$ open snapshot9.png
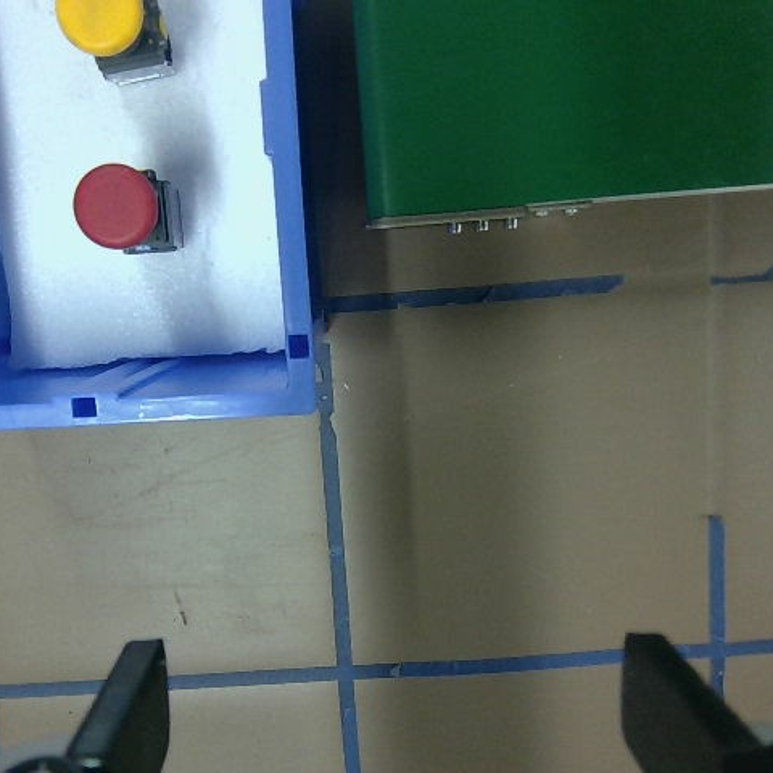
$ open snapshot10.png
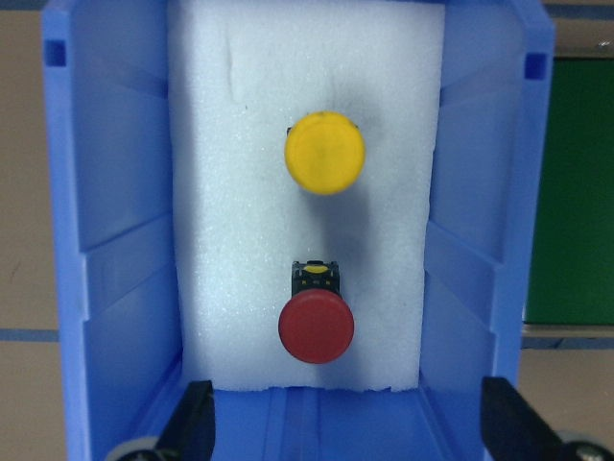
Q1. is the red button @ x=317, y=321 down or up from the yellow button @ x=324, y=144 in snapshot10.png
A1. down

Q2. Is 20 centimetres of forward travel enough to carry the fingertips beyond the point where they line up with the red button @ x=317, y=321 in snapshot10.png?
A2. yes

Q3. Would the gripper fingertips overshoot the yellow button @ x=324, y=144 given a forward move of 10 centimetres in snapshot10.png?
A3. yes

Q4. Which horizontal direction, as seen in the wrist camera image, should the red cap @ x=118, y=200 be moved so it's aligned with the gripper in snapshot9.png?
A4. right

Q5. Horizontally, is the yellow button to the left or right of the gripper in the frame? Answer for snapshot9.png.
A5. left

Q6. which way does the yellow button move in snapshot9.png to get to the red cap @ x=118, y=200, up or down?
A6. down

